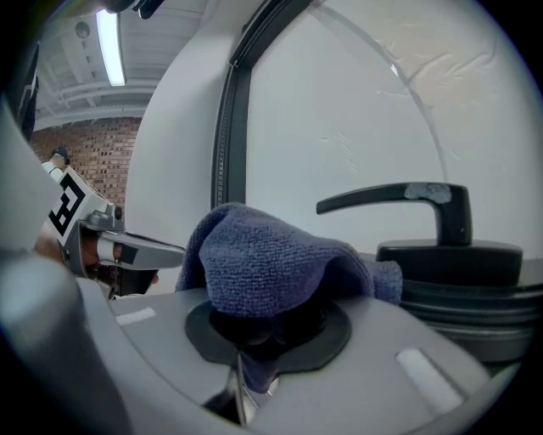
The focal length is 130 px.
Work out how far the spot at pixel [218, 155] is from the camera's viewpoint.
About 34.7 centimetres.
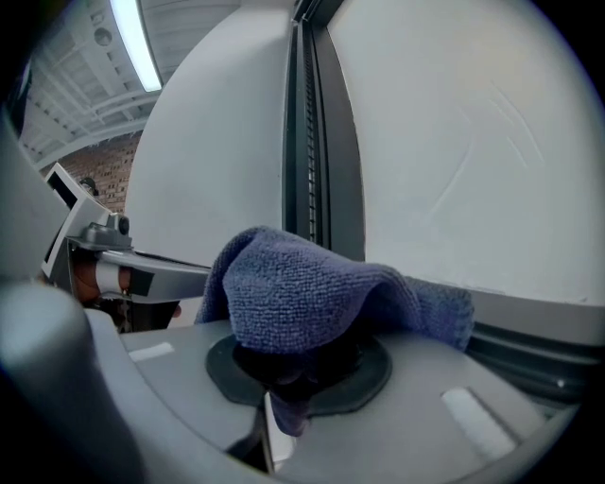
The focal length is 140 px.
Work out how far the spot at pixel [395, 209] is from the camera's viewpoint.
About 14.1 centimetres.
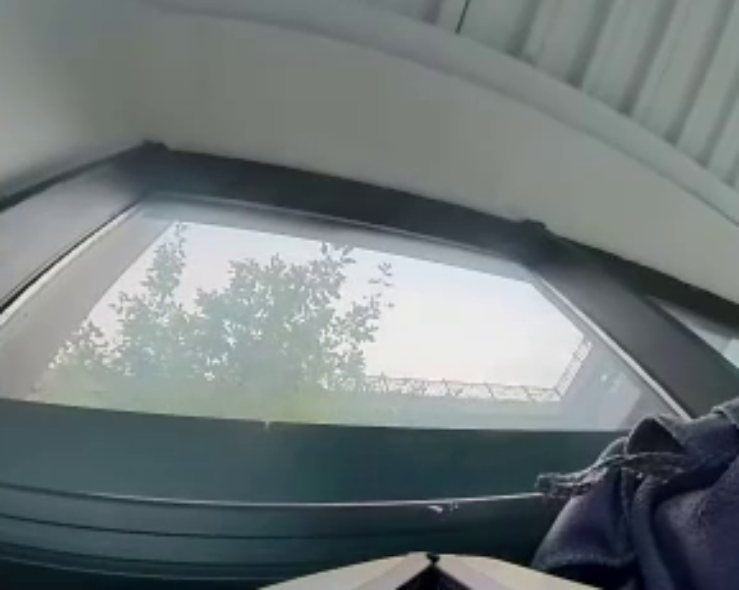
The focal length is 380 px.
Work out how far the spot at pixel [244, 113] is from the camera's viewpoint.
About 79.9 centimetres.
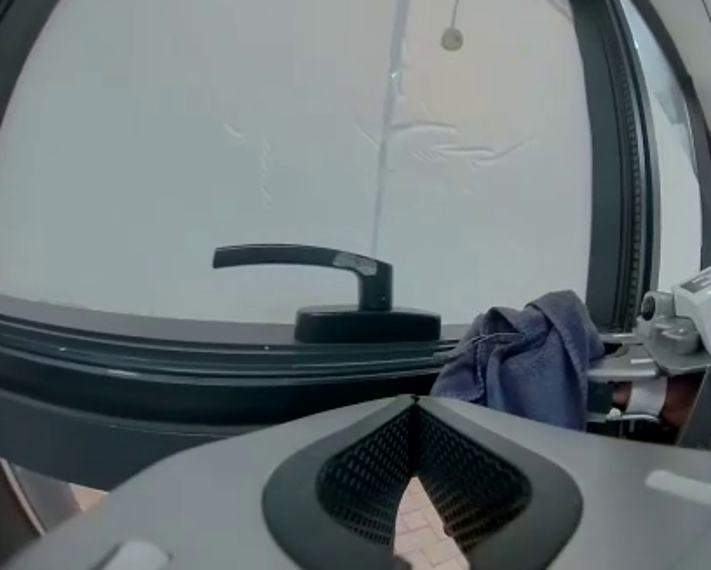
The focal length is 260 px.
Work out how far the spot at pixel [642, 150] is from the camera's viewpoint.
About 24.5 centimetres.
